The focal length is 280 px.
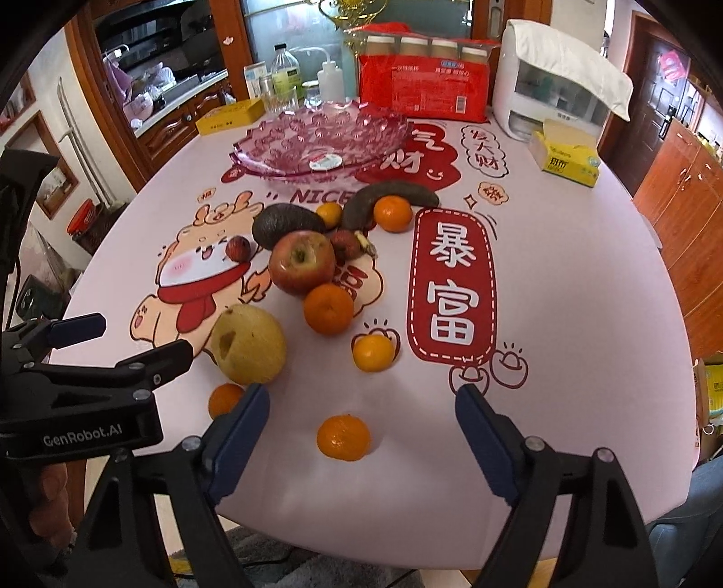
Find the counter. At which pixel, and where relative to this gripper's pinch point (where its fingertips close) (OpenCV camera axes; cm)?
(565, 281), offset (25.3, -7.4, 14.7)

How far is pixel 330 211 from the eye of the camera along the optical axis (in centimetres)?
30.8

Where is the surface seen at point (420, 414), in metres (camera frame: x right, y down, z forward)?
(0.049, 0.087, 0.221)

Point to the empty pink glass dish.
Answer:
(289, 136)

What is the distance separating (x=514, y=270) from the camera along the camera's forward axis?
0.29m

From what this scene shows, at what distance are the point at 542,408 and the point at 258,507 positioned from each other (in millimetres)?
276

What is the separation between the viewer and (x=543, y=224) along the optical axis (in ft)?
1.06

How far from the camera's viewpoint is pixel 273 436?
21.6cm

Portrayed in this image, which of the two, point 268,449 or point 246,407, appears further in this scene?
point 268,449

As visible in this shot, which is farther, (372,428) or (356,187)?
(356,187)

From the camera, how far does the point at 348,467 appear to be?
203 mm

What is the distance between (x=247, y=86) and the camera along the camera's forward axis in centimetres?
54.0

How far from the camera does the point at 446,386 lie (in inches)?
9.09

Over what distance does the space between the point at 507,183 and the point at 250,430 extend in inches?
18.39

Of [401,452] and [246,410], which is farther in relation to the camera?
[401,452]

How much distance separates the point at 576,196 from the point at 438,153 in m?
0.27

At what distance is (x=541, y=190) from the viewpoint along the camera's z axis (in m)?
0.36

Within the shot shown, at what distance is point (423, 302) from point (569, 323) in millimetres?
177

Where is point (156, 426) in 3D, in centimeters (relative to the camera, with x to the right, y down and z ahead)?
(-7.2, 4.0, 7.0)
